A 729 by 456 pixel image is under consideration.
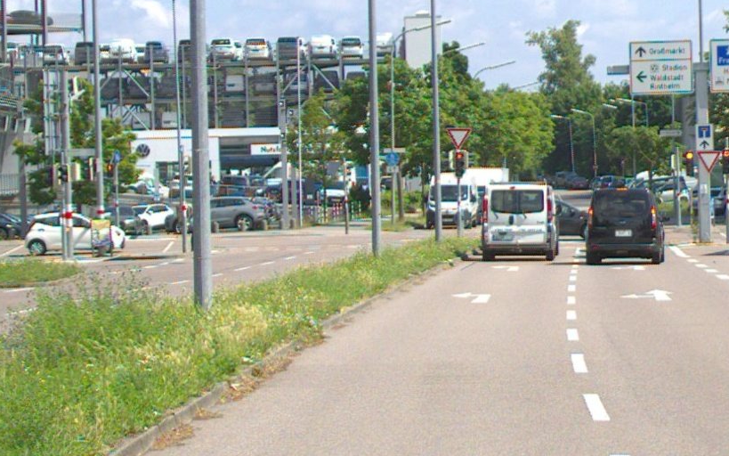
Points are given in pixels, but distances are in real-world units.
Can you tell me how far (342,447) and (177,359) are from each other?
3.14 metres

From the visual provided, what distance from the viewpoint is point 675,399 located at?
24641 millimetres

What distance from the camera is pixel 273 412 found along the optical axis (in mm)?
23235

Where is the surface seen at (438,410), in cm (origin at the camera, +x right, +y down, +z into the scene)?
(57, 140, 2357)

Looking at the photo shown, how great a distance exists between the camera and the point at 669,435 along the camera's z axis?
21.1 m

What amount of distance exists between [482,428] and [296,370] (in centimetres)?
669

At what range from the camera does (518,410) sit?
77.4 ft

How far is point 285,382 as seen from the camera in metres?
26.5

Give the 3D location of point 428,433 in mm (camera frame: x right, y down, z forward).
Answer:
(447, 1418, 21236)

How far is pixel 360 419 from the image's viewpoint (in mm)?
22532

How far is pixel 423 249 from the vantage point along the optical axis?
5994cm

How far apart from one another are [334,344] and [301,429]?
11584 mm

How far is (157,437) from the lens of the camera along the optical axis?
62.7 ft

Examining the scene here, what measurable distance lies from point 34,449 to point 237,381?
796 centimetres

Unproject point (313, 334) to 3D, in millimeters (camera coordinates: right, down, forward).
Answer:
(-532, 1114, 32262)

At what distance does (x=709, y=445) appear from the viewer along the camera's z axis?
20213 mm

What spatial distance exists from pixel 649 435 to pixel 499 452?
1.86 m

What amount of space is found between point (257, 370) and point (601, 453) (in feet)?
21.0
